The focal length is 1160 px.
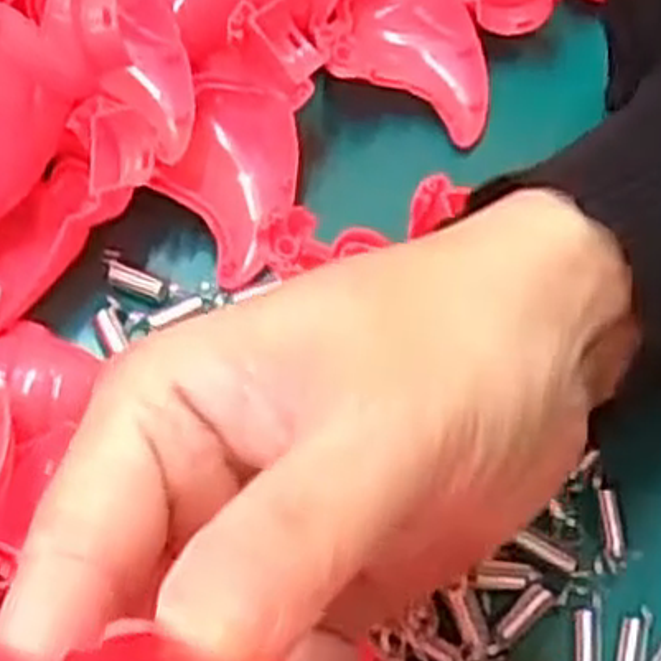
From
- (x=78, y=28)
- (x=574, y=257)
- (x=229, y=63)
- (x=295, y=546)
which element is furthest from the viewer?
(x=229, y=63)

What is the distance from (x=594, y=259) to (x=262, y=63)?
140 millimetres

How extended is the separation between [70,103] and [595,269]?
151 mm

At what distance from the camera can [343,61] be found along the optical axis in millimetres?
344

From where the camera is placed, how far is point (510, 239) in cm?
22.6

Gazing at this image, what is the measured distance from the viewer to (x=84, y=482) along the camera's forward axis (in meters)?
0.183

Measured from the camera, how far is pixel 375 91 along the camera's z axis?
0.350m

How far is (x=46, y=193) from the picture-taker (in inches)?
12.95

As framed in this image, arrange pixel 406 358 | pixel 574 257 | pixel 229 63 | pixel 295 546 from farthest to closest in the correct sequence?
pixel 229 63, pixel 574 257, pixel 406 358, pixel 295 546

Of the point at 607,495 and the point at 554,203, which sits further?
the point at 607,495

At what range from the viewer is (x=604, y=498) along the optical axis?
0.293m

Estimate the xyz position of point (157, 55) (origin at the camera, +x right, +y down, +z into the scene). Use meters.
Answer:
(-0.050, -0.079, 0.328)

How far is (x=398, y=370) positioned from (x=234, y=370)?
0.095 ft

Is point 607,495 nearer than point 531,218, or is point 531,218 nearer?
point 531,218

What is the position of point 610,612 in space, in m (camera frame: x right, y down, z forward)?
(0.065, 0.066, 0.281)

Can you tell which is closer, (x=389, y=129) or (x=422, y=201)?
(x=422, y=201)

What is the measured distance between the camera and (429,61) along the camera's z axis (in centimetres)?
36.6

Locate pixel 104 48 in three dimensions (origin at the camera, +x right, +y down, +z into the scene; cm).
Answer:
(-6.0, -7.5, 29.9)

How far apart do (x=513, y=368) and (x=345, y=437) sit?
0.038 metres

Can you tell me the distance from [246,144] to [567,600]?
0.504 feet

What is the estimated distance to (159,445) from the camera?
191mm

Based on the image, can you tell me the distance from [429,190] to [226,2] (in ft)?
0.269

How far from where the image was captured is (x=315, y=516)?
0.167 m
